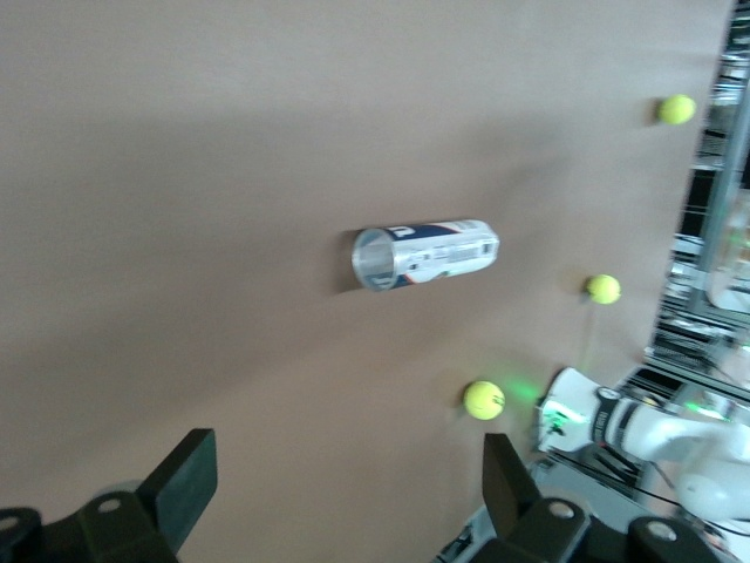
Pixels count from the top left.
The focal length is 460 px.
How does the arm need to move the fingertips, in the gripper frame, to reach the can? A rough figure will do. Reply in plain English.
Using the gripper's own axes, the move from the fingertips to the can is 4 centimeters to the right, 7 centimeters up and 37 centimeters forward.
